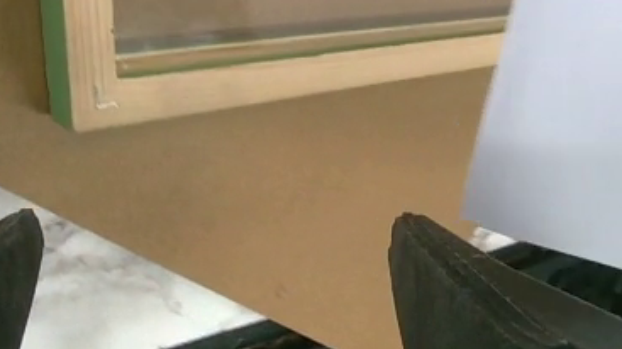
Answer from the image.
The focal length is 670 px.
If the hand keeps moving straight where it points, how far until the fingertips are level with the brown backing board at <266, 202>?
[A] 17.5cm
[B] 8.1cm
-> B
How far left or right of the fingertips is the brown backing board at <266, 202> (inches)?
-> Right 0.6in.
